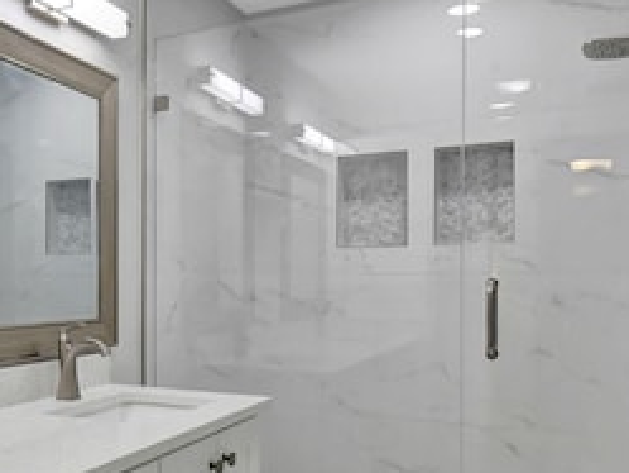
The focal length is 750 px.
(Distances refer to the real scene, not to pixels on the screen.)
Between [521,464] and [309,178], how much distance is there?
50.1 inches

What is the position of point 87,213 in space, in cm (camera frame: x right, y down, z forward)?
(-70, -7, 224)

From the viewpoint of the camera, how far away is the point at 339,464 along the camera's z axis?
2.92 metres

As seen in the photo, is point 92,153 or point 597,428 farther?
point 597,428

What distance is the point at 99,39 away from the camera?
7.76 feet

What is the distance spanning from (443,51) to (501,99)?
0.86ft

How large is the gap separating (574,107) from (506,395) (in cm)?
99

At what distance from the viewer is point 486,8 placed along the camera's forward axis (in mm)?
2757

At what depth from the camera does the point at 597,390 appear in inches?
107

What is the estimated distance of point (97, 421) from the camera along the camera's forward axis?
1.78 metres

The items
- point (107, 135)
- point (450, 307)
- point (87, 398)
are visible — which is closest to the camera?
point (87, 398)

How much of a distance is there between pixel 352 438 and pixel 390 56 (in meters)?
1.42

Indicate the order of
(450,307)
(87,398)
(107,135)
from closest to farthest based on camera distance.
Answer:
(87,398) < (107,135) < (450,307)

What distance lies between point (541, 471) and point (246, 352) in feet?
3.65

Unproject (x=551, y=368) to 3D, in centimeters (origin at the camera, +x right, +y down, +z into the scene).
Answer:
(78, 46, 277)

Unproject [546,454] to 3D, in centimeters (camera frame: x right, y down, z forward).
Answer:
(77, 76, 276)

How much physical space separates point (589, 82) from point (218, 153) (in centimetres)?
126

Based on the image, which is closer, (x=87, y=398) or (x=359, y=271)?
(x=87, y=398)

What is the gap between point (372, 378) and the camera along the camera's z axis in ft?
9.46

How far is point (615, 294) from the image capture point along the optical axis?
2.71 m

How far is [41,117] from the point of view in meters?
2.04

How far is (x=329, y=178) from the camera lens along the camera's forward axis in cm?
296
